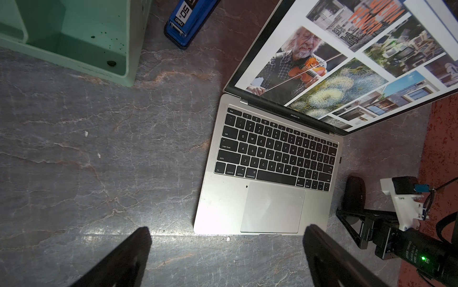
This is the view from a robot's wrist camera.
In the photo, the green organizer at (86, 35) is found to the left of the gripper.
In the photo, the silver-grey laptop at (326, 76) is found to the right of the gripper.
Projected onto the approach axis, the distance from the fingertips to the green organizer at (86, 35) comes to 6.5 in.
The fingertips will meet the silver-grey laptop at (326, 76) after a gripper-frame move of 5.3 in to the right, 2.5 in up and 6.7 in forward.
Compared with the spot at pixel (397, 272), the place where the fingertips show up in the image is higher.
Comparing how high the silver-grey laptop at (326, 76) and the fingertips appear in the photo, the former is higher.
